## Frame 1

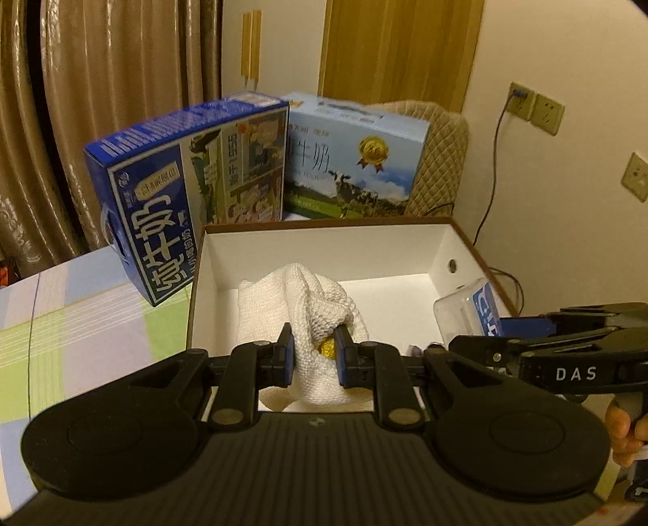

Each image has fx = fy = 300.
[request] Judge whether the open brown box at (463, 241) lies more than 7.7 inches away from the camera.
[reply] Yes.
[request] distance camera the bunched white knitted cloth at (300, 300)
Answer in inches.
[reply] 5.8 inches.
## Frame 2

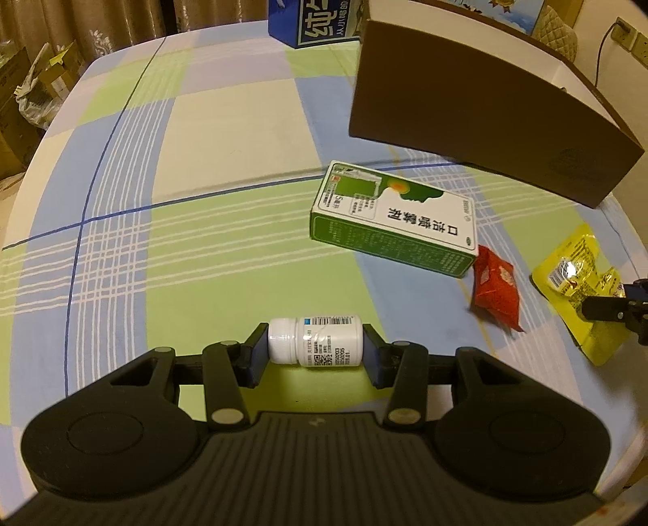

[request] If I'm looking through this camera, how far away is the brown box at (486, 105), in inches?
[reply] 8.1 inches.
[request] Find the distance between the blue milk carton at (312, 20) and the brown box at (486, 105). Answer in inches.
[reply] 11.8 inches.
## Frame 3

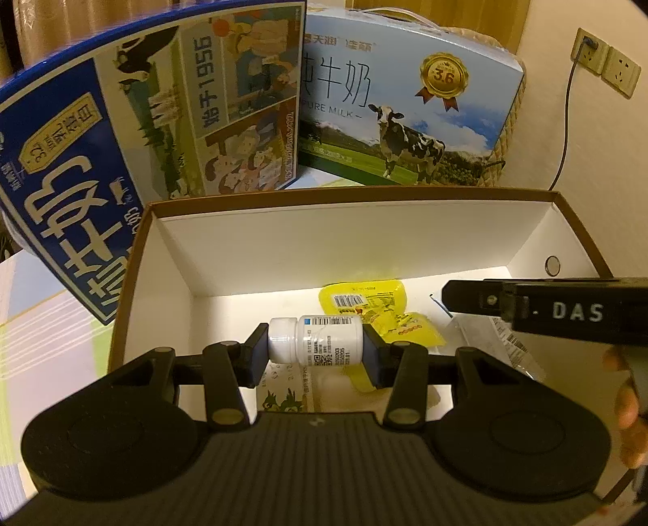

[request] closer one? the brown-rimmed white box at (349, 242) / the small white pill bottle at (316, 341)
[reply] The small white pill bottle.
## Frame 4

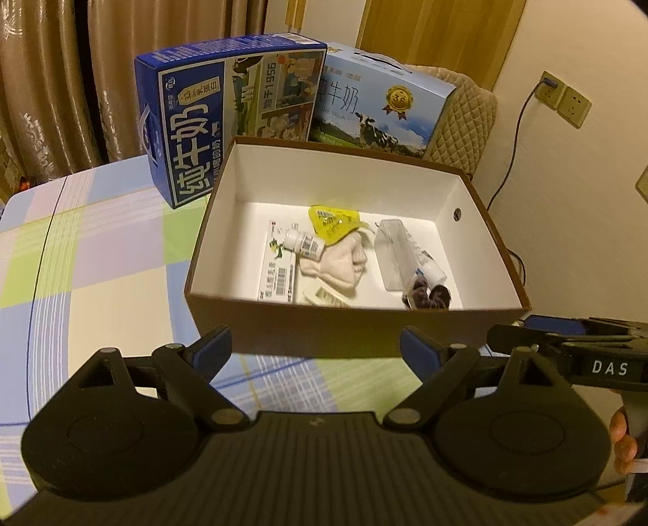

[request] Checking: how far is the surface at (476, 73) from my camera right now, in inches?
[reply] 25.4 inches.
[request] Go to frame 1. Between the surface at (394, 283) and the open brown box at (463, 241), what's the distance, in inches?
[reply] 5.1 inches.
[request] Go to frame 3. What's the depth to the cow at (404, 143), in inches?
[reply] 11.9 inches.
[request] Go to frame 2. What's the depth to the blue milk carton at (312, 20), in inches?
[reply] 13.6 inches.
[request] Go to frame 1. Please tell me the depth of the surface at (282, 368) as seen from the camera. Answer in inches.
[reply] 3.8 inches.
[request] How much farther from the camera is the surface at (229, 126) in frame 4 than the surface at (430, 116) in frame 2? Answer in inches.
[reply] 6.3 inches.
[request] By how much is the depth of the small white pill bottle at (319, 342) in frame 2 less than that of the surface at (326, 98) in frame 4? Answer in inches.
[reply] 14.2 inches.
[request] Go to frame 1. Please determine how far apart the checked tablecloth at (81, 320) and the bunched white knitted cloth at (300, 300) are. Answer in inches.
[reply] 15.9 inches.
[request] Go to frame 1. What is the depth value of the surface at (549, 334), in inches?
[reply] 6.7 inches.
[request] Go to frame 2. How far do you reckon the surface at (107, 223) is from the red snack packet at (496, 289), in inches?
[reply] 11.8 inches.
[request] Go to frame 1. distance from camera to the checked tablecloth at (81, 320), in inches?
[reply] 13.5 inches.
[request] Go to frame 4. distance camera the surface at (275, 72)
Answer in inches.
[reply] 14.8 inches.
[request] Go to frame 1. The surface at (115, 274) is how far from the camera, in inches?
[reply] 16.5 inches.
